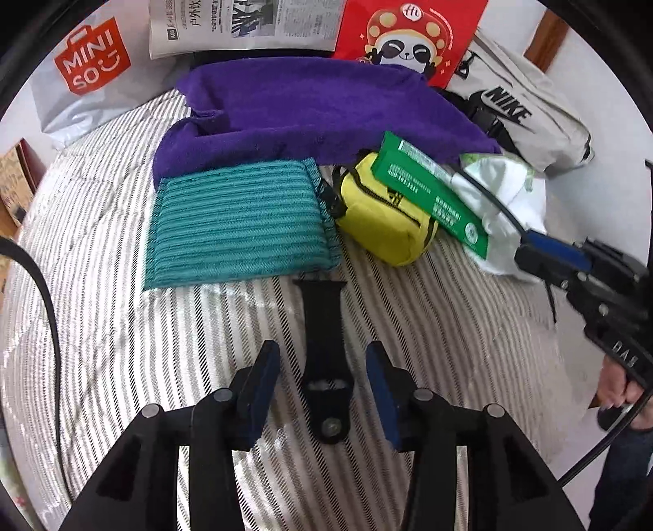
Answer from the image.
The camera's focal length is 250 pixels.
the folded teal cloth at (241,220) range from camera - 139 mm
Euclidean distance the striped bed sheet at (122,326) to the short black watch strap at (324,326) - 127 mm
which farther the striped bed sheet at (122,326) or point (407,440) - the striped bed sheet at (122,326)
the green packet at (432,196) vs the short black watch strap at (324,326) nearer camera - the short black watch strap
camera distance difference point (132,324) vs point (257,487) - 23 mm
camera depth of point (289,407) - 118 mm
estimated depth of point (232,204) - 143 mm
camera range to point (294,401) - 120 mm
